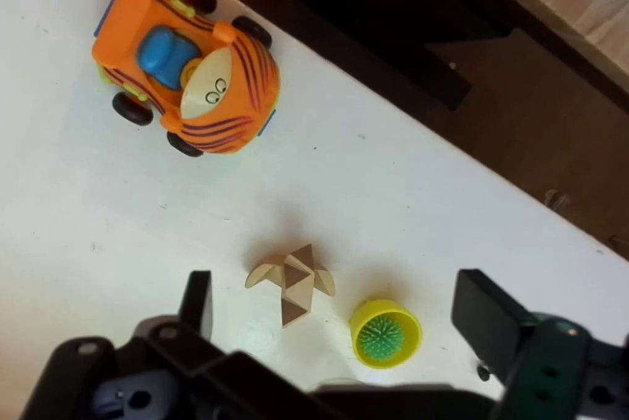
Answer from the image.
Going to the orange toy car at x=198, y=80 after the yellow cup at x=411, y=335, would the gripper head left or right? Left
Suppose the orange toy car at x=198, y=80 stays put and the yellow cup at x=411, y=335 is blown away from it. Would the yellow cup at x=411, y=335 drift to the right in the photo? Yes
